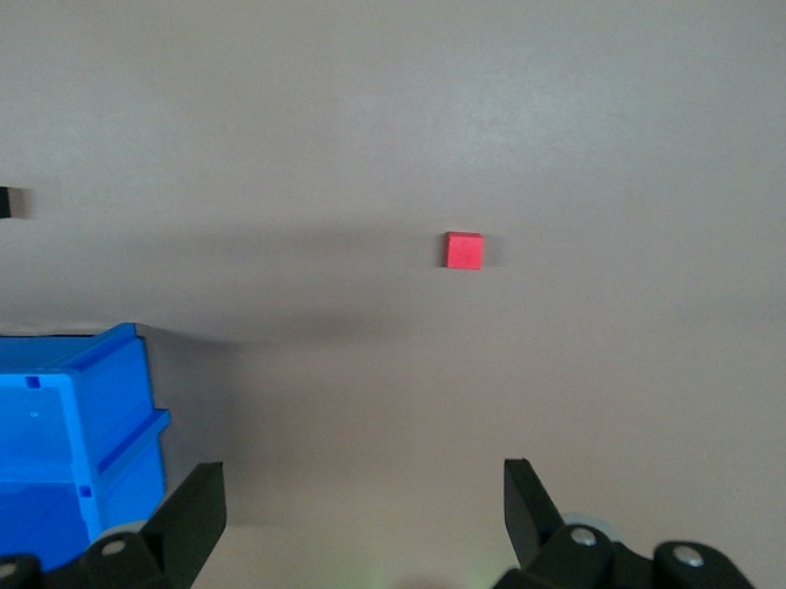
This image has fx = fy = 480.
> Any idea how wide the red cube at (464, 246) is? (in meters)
0.04 meters
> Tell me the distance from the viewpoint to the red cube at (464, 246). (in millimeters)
500 millimeters
